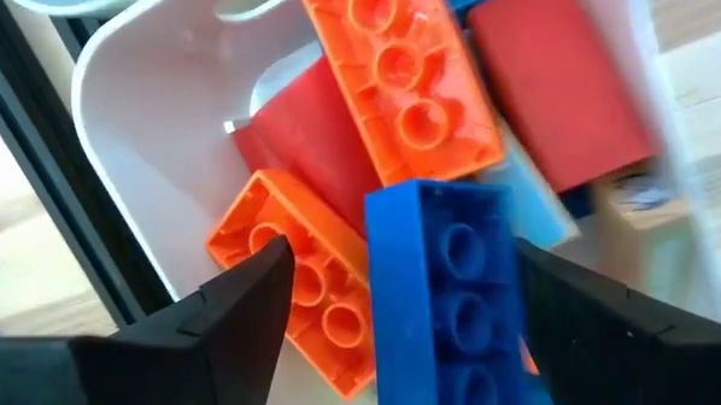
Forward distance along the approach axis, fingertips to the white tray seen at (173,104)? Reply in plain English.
I'd say 2.5 centimetres.
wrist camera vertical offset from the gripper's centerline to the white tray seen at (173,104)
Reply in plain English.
Should be 4.0 centimetres up.
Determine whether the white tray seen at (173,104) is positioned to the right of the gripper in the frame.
No.
